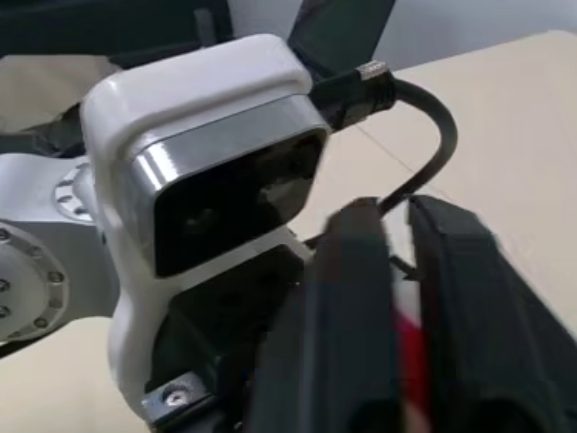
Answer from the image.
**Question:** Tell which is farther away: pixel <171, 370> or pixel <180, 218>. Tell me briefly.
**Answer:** Out of pixel <171, 370> and pixel <180, 218>, the one further from the camera is pixel <171, 370>.

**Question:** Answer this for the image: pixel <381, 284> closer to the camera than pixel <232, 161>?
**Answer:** Yes

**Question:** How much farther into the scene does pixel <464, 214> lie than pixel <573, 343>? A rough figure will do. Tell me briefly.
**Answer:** With pixel <573, 343> set to zero depth, pixel <464, 214> sits at 3 cm.

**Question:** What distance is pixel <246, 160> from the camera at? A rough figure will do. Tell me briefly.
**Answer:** The depth of pixel <246, 160> is 11 cm.

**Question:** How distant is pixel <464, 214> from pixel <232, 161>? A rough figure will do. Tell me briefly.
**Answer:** The estimated distance from pixel <464, 214> to pixel <232, 161> is 4 cm.

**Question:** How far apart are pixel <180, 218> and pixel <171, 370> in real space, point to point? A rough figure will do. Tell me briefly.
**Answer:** Going straight from pixel <180, 218> to pixel <171, 370> covers 6 cm.

